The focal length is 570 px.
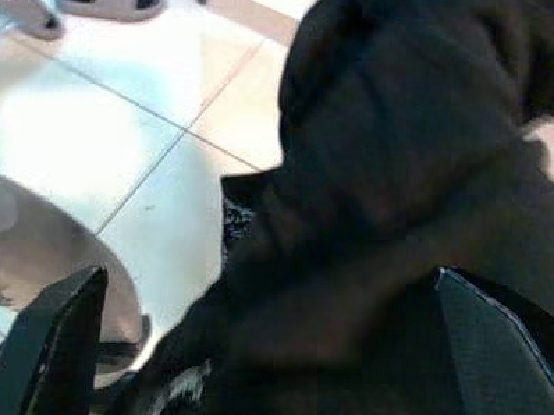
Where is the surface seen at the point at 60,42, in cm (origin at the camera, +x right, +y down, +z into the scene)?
(-49.0, -37.4, 124.2)

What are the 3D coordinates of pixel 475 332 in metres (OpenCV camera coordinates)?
(0.035, 0.022, 0.102)

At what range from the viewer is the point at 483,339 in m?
0.099

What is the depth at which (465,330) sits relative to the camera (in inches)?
4.18

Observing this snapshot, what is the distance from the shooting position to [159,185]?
107.7cm

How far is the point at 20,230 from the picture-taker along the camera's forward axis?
41.9cm

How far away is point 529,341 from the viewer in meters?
0.087

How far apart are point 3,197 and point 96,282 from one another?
0.351m

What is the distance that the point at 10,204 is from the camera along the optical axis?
0.416 metres

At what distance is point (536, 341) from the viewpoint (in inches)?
3.42

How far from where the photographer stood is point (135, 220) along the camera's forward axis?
3.404ft

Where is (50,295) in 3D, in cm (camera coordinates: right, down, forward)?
(-4.0, 1.5, 9.6)

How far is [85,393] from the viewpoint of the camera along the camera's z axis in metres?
0.094
